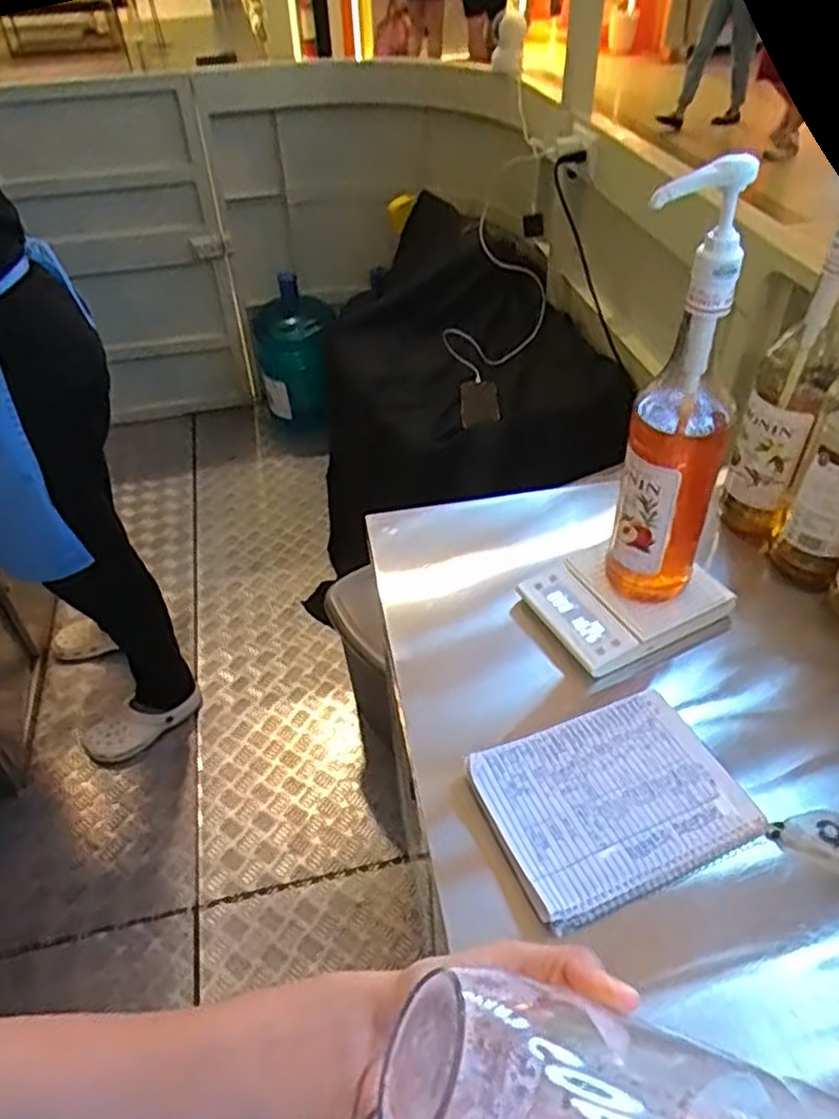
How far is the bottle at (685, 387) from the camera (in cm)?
62.5
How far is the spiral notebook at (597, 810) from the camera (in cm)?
62.2
